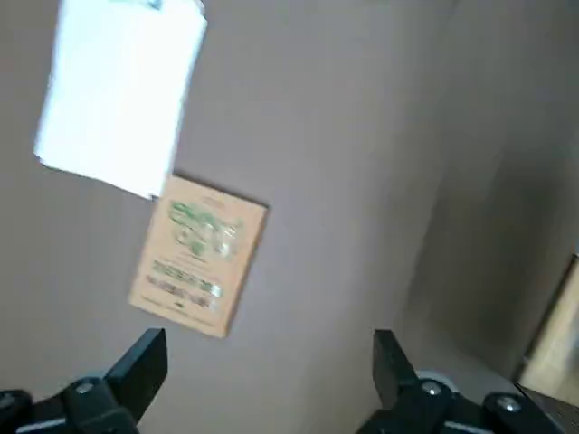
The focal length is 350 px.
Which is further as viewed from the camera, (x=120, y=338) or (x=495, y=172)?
(x=120, y=338)

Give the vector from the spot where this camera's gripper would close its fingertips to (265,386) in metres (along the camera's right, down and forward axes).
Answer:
(-0.036, 0.234, 0.448)

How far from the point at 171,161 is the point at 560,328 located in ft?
2.181

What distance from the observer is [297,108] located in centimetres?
54.6

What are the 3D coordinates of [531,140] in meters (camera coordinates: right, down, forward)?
(0.361, -0.122, 0.522)

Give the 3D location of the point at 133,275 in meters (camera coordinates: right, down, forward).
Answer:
(-0.270, 0.091, 0.599)

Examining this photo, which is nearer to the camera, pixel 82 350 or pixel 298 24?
pixel 298 24

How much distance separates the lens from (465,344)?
566 mm

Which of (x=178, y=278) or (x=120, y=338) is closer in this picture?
(x=178, y=278)

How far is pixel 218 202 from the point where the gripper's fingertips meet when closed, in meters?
0.418

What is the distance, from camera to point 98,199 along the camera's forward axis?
0.591 meters

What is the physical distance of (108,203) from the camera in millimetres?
590

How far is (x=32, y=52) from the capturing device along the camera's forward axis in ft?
1.882

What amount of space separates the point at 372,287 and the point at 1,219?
65.2 centimetres

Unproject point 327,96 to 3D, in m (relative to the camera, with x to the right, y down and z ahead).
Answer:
(0.055, -0.194, 0.540)

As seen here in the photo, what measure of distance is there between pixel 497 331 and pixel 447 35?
465 mm

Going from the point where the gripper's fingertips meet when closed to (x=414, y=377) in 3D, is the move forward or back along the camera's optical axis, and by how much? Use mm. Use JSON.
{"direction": "back", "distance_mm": 51}

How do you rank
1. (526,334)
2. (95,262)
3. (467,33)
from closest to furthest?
(467,33) < (526,334) < (95,262)

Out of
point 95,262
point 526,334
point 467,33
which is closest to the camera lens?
point 467,33

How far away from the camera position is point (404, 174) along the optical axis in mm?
544

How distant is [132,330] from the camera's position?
61.1cm

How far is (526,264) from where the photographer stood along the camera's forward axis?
543 millimetres

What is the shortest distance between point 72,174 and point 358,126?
482 millimetres

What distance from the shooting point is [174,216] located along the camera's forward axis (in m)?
0.561

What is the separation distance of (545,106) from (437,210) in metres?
0.216

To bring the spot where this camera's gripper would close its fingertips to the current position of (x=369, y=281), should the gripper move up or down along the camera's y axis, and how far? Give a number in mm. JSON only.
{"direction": "down", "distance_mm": 46}

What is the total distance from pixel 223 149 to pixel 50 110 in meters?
0.303
